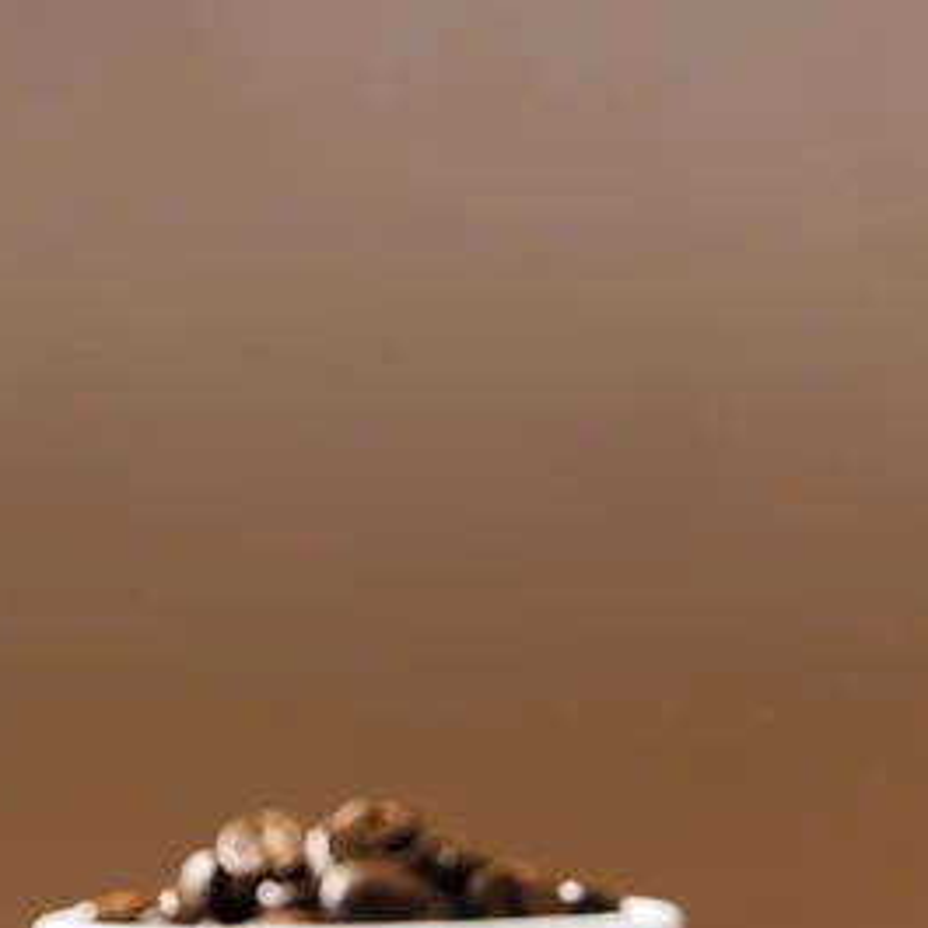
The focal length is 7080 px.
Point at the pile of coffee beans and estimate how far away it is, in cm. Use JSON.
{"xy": [344, 873], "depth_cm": 67.6}
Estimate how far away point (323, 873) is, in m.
0.681
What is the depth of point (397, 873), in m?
0.675
